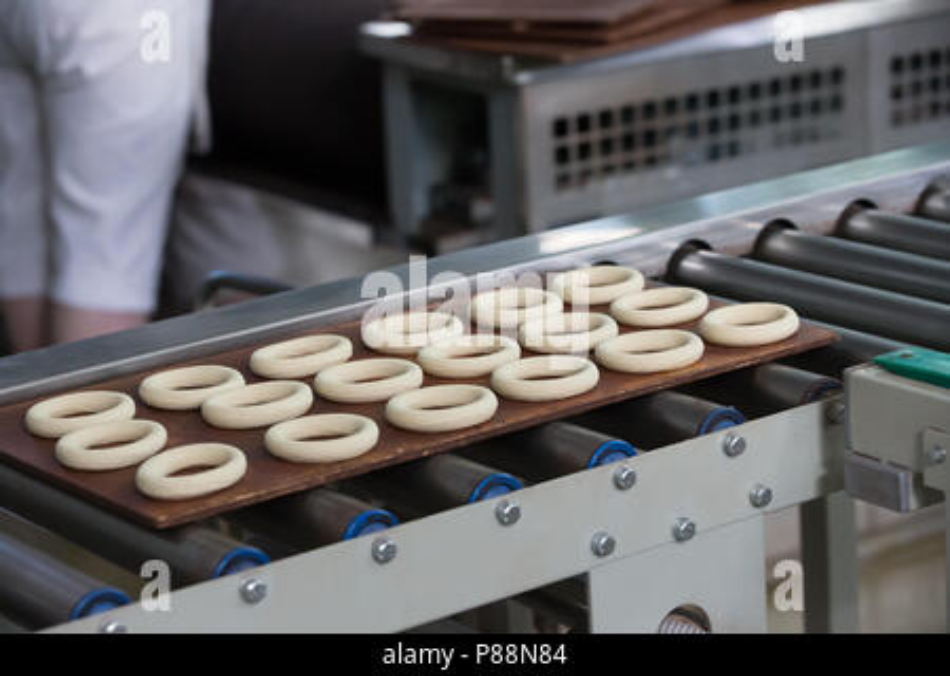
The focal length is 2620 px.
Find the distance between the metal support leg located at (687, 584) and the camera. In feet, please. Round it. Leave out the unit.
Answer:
8
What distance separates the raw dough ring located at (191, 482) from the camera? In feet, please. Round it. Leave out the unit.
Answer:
7
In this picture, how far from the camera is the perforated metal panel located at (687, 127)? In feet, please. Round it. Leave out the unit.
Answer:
15
